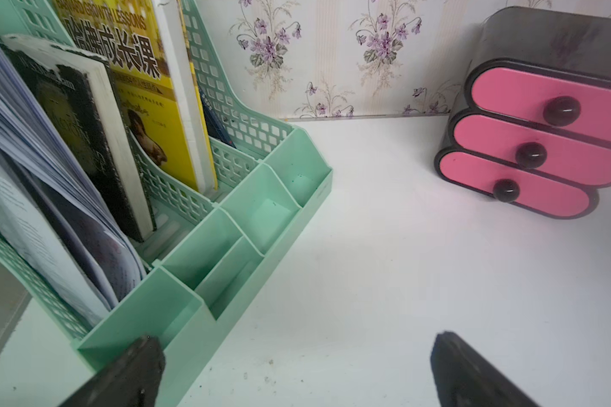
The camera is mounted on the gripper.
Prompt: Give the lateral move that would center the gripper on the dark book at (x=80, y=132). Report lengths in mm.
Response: Left by 236 mm.

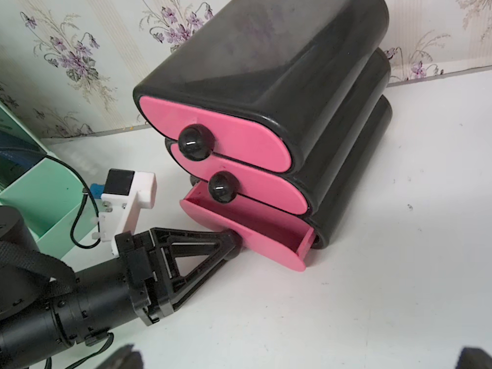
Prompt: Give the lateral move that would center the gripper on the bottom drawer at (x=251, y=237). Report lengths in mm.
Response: Left by 47 mm.

